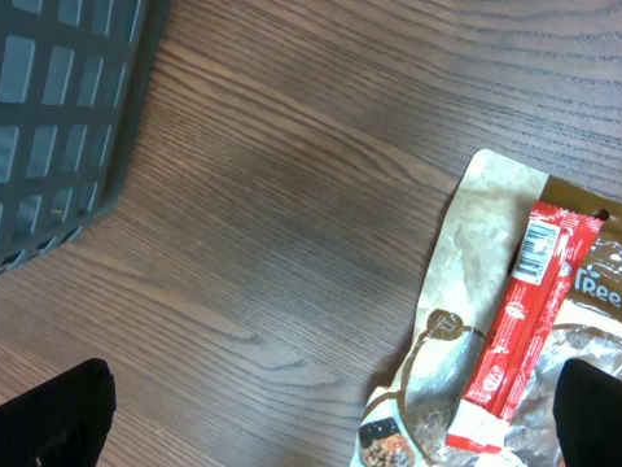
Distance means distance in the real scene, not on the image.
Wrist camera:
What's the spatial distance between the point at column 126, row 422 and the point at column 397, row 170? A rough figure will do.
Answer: about 304 mm
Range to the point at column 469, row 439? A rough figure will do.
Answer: about 251 mm
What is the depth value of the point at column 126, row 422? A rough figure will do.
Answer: about 357 mm
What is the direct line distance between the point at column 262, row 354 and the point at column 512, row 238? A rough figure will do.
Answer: about 190 mm
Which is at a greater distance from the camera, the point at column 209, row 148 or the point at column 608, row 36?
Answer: the point at column 209, row 148
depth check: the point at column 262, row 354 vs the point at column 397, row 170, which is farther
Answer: the point at column 262, row 354
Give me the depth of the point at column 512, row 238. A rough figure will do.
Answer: about 239 mm
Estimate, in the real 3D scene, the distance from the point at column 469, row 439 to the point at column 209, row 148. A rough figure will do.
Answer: about 249 mm
